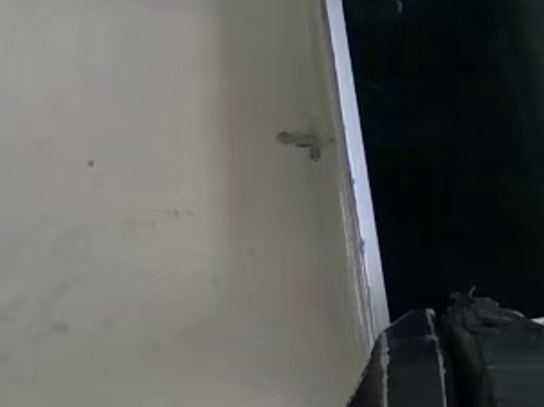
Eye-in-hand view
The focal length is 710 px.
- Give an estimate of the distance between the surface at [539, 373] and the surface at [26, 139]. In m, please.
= 0.103
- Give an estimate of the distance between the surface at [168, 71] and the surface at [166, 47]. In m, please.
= 0.005
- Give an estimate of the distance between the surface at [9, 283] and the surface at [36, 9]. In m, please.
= 0.054
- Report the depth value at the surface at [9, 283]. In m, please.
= 0.126
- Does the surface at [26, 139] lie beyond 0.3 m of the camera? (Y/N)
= N
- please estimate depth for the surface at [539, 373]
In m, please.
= 0.066
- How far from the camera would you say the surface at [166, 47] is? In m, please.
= 0.139
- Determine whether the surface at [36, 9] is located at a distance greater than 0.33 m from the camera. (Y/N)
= N
